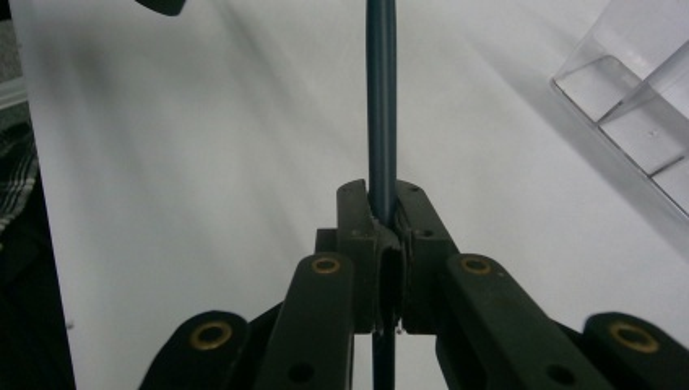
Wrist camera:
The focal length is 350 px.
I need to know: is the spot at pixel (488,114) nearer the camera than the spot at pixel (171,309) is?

No

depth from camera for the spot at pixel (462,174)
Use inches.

Roughly 8.1 inches

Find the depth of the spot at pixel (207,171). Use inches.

Roughly 8.0 inches

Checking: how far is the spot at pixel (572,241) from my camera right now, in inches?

Roughly 7.4 inches

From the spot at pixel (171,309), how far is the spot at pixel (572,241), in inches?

Roughly 8.3 inches

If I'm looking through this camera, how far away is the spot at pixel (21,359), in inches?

Roughly 7.5 inches

